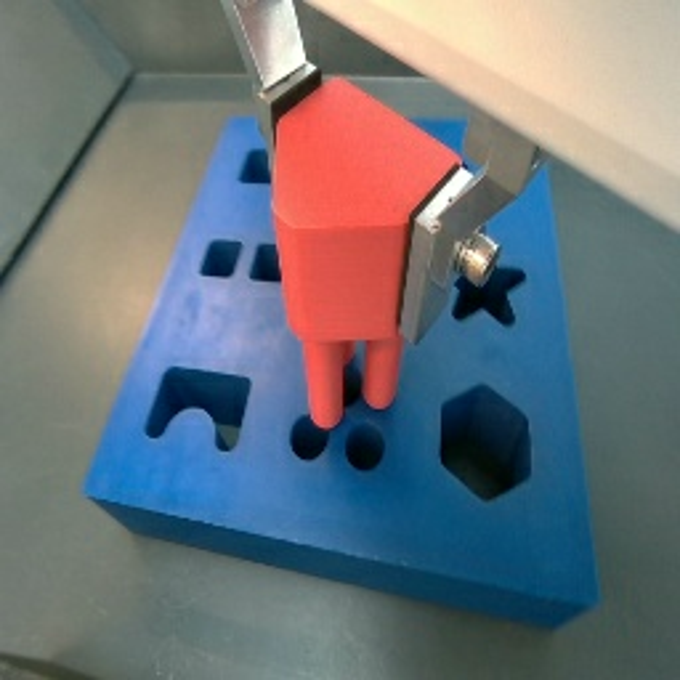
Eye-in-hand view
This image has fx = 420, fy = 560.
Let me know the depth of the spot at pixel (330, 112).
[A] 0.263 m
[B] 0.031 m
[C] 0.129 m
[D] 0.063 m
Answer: C
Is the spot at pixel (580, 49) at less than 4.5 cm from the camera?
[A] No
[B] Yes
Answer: A
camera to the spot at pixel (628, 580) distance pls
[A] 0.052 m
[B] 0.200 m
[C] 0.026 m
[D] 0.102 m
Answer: B
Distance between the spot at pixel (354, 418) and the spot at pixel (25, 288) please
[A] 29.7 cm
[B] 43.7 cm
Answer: A
